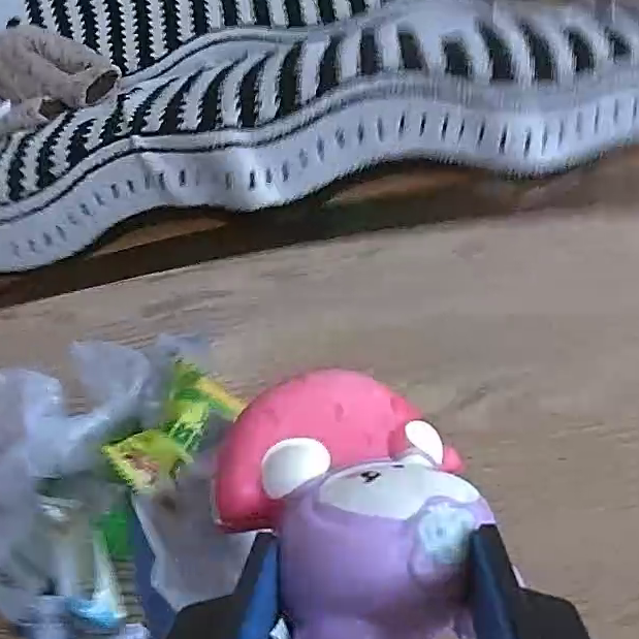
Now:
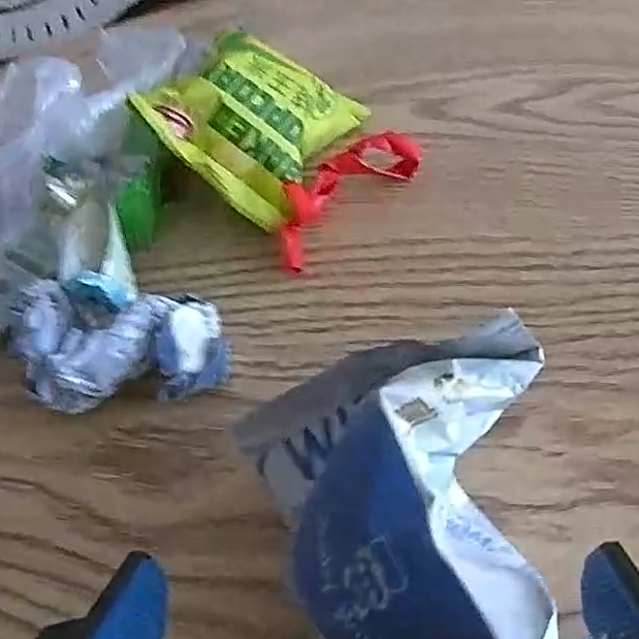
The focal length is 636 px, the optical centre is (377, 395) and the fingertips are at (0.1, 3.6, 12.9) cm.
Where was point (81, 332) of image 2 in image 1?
out of view
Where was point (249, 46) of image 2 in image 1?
[202, 395]
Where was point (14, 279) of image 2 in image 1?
[21, 577]
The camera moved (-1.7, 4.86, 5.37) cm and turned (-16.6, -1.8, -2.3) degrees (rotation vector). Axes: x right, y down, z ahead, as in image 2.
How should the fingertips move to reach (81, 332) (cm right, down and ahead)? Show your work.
In image 1: out of view, so can't triangulate
Depth by eye ≈ 17.8 cm
Right of the camera ≈ -9.0 cm
Down from the camera ≈ -1.9 cm
Offset = (right, down, depth) − fingertips = (-9.0, -1.9, 17.8) − (0.1, 3.6, 12.9) = (-9.1, -5.5, 4.9) cm
Is that point where the fingertips would close? no
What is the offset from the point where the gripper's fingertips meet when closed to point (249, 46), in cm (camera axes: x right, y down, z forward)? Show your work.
In image 1: (202, 395)
Lens distortion: too large to triangulate
Depth by eye ≈ 21.5 cm
Right of the camera ≈ -5.0 cm
Down from the camera ≈ -13.4 cm
Offset = (right, down, depth) − fingertips = (-5.0, -13.4, 21.5) − (0.1, 3.6, 12.9) = (-5.1, -17.0, 8.6) cm
Is that point where the fingertips would close? no
